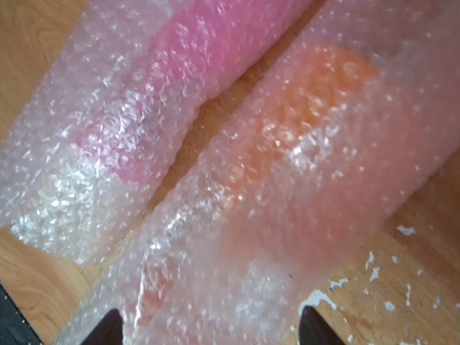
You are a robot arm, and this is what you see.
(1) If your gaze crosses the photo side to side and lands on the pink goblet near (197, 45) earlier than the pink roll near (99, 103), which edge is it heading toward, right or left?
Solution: left
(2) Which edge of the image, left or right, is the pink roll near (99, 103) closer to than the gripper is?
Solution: left
